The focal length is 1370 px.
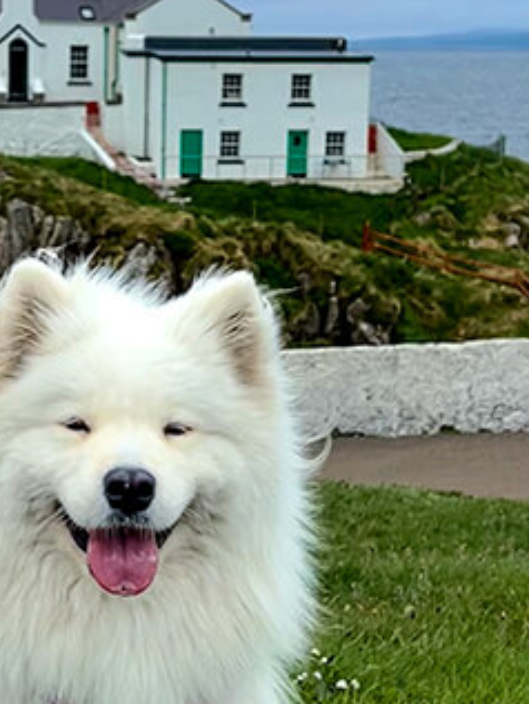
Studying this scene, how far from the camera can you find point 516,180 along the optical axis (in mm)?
47825

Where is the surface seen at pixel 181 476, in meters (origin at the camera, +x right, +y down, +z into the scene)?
(-0.15, 0.23, 2.53)

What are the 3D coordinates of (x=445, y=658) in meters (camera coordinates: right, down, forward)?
(0.85, 1.44, 6.64)

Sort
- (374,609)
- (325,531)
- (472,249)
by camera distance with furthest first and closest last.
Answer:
(472,249) > (325,531) > (374,609)

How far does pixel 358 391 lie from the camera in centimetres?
2166

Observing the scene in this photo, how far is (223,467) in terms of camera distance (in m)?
2.62

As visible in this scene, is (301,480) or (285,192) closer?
(301,480)

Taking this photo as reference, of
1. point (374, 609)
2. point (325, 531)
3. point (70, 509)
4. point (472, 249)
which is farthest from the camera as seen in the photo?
point (472, 249)

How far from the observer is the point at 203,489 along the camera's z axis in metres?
2.61

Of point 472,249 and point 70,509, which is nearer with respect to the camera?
point 70,509

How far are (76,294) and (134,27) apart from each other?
46741 millimetres

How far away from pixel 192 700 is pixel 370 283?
102ft

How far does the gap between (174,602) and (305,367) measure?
735 inches

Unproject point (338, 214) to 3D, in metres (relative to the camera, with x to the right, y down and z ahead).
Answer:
(2.21, -4.13, 41.24)

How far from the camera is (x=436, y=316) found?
33.2m

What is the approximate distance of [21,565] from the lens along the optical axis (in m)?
2.61

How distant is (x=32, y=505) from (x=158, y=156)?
142ft

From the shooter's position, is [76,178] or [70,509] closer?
[70,509]

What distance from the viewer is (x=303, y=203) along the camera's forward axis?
42.0 m

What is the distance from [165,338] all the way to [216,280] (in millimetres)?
179

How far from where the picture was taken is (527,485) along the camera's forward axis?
749 inches

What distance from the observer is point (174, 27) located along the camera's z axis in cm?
4927

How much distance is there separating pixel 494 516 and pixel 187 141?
108 feet
